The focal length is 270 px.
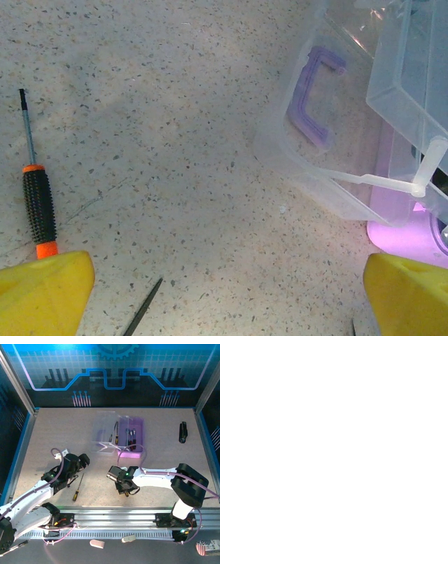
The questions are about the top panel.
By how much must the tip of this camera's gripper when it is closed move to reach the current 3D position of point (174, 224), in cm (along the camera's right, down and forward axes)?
(-3.8, 0.8, 10.8)

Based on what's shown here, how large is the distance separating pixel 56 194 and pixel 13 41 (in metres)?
0.106

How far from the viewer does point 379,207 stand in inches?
11.20

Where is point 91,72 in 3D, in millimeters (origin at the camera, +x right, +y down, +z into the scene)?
(-97, -70, 198)

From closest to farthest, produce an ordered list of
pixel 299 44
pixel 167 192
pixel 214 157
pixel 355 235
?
pixel 167 192 → pixel 214 157 → pixel 355 235 → pixel 299 44

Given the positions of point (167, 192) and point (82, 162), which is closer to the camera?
point (82, 162)

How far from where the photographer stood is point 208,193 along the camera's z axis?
0.219m

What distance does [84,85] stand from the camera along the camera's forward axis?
193 millimetres

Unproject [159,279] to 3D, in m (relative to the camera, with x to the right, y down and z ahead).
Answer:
(-0.044, 0.077, 0.186)

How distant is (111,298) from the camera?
170mm

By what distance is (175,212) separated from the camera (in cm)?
20.3

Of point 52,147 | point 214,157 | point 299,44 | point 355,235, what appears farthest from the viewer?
point 299,44

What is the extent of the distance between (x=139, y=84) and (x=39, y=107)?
7.1 centimetres

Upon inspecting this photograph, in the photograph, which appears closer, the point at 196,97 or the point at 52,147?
the point at 52,147

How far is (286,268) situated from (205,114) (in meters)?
0.151

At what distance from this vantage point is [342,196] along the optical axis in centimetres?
22.2

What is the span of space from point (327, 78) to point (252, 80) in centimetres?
11.5

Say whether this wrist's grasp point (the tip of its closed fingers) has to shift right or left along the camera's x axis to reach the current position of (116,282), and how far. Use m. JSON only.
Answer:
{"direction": "left", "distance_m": 0.071}

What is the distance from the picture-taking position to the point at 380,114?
0.165 metres

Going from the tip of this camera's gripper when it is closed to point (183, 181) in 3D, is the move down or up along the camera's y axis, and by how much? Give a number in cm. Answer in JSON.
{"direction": "up", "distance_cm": 2.3}

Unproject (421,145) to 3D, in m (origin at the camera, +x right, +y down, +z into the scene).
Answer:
(0.125, -0.014, 0.170)

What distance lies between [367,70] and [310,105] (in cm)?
14.6

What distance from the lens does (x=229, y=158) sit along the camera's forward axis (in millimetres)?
237

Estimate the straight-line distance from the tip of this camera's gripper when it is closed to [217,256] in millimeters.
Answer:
122

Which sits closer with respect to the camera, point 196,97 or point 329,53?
point 196,97

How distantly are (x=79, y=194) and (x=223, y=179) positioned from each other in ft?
0.354

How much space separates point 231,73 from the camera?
261 mm
